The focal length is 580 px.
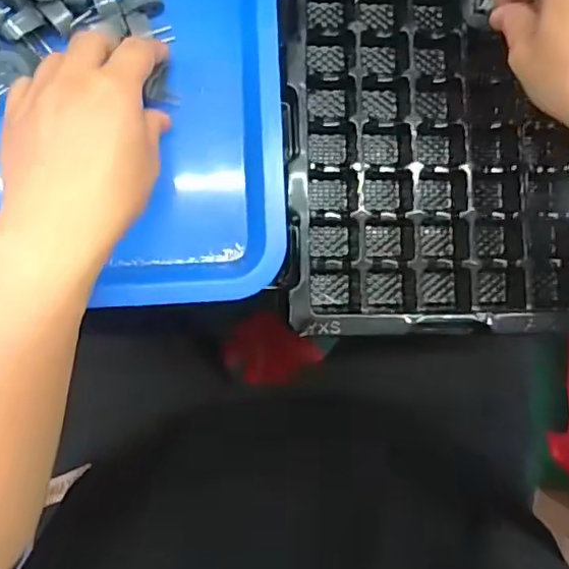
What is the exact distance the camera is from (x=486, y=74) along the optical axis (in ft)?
1.27

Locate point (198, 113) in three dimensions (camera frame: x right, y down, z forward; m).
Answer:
(-0.067, -0.135, 0.437)

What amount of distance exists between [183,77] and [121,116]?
147mm

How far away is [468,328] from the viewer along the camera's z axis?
0.41 metres

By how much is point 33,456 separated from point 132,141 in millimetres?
181

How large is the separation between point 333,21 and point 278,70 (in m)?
0.08

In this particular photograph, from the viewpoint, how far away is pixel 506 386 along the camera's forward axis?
545 millimetres

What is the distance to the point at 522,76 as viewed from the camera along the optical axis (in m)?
0.33

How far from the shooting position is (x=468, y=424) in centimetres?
51.4

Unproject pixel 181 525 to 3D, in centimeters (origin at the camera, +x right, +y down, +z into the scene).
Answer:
(-5.8, 13.1, 34.8)

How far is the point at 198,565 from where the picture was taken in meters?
0.33

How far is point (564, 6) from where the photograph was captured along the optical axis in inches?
11.75

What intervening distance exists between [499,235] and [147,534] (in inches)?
11.74

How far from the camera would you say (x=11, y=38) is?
0.36 meters

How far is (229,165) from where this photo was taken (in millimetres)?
437

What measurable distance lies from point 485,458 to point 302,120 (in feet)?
1.04

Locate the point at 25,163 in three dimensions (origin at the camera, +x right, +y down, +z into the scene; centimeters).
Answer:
(-13.6, -6.4, 29.6)

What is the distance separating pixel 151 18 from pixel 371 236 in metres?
0.22
